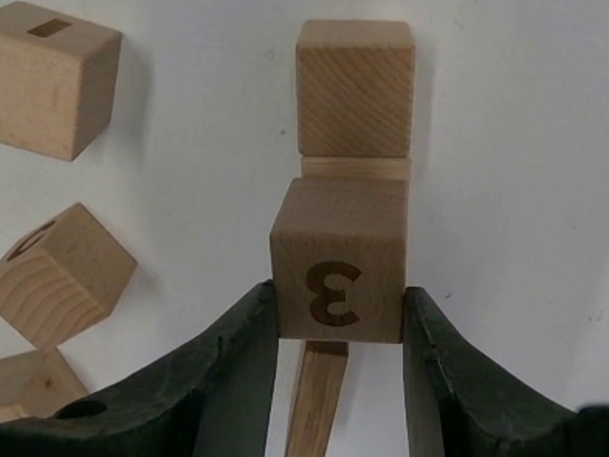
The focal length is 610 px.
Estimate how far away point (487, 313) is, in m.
0.227
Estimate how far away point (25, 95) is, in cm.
15.2
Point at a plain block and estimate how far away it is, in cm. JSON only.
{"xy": [355, 70], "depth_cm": 15.1}
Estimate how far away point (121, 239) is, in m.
0.208
